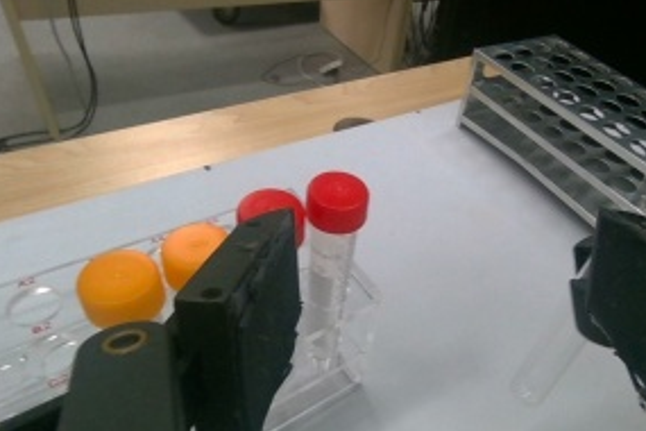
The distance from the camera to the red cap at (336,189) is 16.4 cm.
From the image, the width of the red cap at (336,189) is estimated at 1.9 cm.
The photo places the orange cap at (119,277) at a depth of 13.1 cm.
